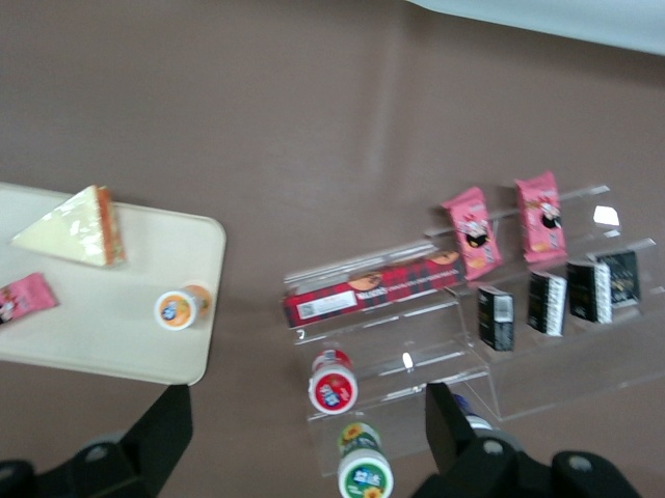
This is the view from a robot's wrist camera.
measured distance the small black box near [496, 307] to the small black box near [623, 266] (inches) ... 7.3
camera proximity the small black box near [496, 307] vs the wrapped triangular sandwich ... small black box
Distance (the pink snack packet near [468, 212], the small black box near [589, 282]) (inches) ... 6.9
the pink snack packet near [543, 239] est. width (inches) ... 2.0
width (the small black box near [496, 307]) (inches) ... 1.8
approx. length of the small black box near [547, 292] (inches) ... 3.0
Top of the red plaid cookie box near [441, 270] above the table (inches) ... 4.5
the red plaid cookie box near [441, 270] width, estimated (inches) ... 1.8
